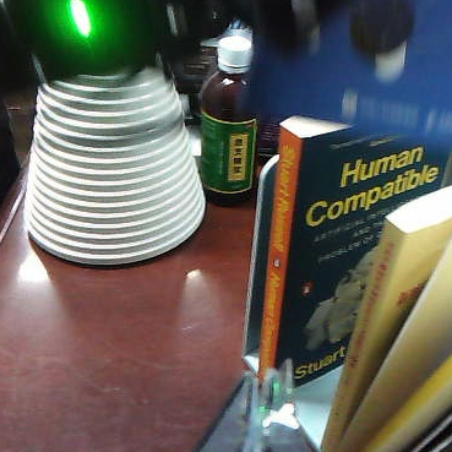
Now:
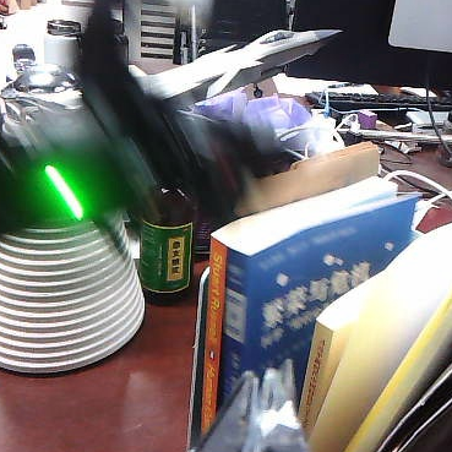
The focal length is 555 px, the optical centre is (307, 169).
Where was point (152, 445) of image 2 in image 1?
[207, 347]
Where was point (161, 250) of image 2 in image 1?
[222, 147]
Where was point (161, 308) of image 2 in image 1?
[221, 208]
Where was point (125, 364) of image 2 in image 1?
[183, 262]
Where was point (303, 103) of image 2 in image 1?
hidden
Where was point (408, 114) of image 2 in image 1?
out of view
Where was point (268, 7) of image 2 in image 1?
out of view
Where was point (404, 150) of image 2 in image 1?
out of view
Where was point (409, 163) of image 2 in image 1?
out of view
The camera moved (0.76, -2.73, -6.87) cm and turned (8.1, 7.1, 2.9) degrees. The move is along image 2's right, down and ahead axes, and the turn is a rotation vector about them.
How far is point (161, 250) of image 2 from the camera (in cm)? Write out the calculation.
Match in image 1: (222, 147)
Lens distortion: small
With the camera's turn undone = (222, 147) rotated by (-8.1, -7.1, -2.9) degrees = (150, 232)
Parallax in y = 232 − 250 = -18 px
Pixels from centre = 232 − 169 = 63 px
Depth = (focal length × move down − pixels from centre × move ahead) / parallax = (555 × (-2.73) − 63 × (-6.87)) / (-18) = (-1515.15 − (-432.81)) / (-18) = -1082.34 / (-18) = 60.1 cm
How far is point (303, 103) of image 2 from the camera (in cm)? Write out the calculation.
Match in image 1: hidden, so can't triangulate
Depth by eye ≈ 136.5 cm
